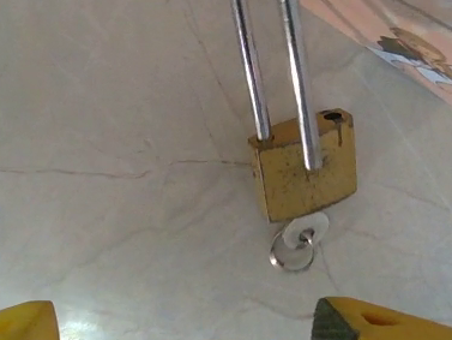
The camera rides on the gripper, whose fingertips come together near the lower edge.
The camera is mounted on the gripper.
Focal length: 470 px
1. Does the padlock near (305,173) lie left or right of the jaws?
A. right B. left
A
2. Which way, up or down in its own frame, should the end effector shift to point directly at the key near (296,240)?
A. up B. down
B
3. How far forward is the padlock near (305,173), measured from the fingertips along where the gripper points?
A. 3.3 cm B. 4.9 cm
B
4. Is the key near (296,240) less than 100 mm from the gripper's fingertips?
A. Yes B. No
A
